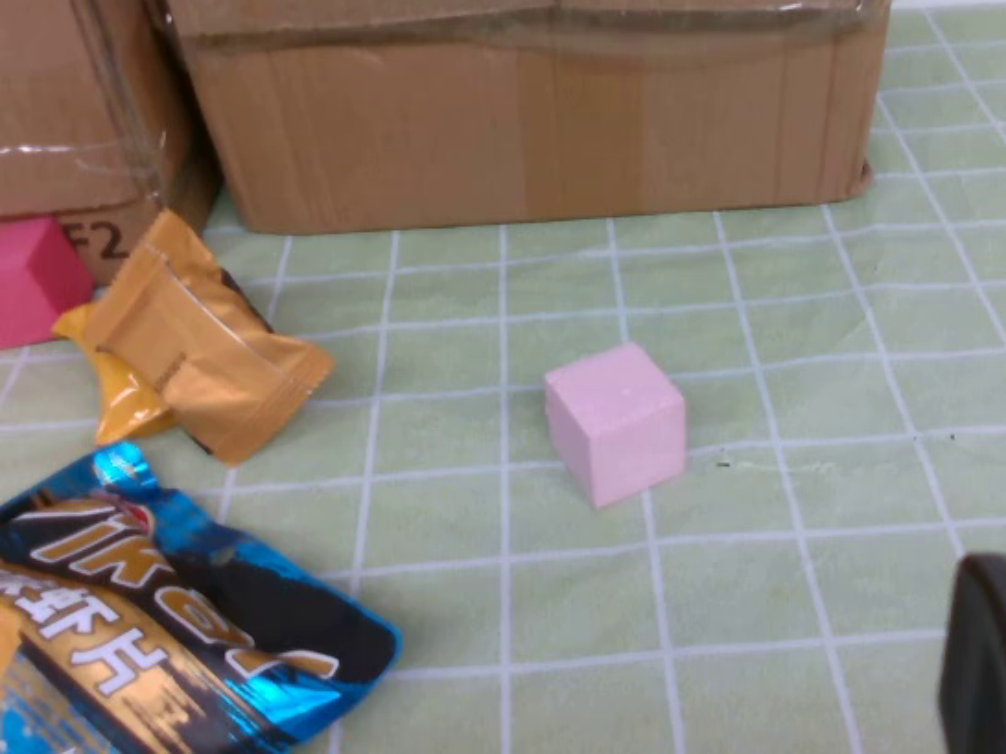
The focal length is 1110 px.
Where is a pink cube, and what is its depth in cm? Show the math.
Position in the image: (618, 424)
Opposite edges: (591, 356), (646, 489)
Size in the image = √((646 - 591)² + (489 - 356)²) = 144 px
Physical size ≈ 5.0 cm
Depth = focal length · physical size / size in the image = 1110 · 5.0 / 144 = 38.5 cm
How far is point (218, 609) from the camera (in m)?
0.329
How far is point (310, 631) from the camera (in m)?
0.325
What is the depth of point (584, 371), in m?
0.385
